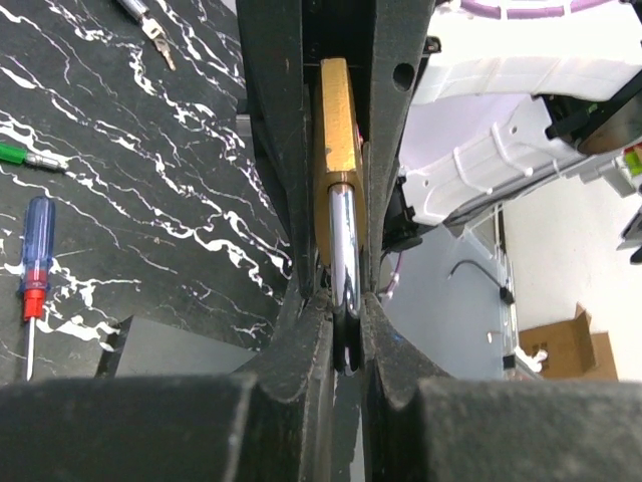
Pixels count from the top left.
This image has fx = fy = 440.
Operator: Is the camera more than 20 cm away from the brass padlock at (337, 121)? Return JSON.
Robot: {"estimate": false}
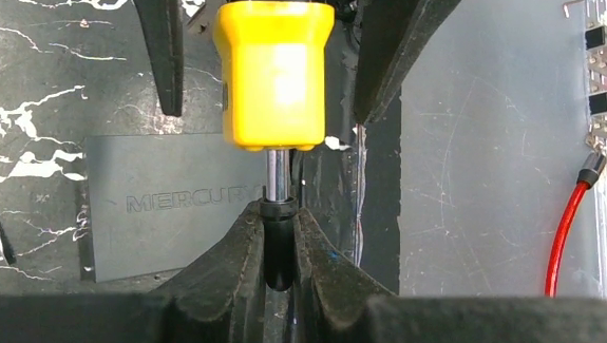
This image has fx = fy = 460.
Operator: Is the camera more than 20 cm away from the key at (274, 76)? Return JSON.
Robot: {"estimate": false}
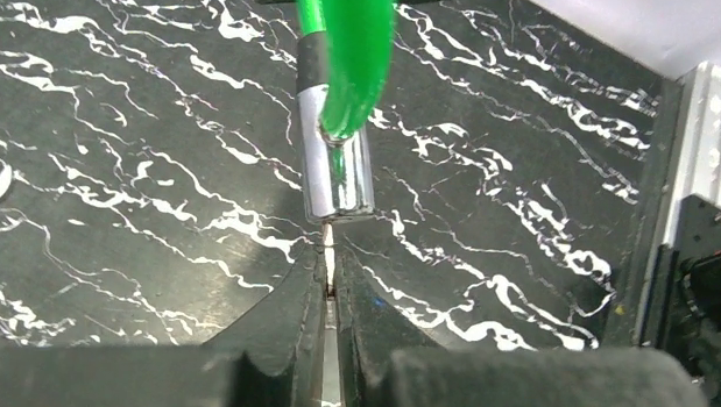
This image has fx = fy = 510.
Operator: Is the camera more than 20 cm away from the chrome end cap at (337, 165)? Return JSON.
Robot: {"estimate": false}
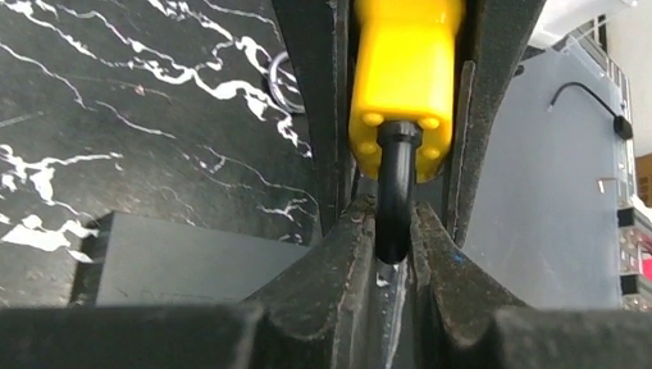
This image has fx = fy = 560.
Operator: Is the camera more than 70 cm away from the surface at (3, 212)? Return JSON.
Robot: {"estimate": false}
